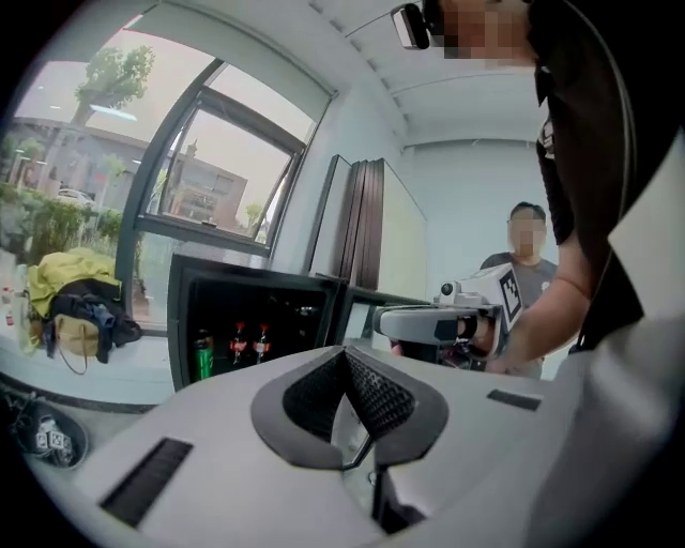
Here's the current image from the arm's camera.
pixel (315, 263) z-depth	0.938m
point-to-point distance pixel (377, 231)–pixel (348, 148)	0.799m
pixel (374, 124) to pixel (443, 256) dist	1.424m
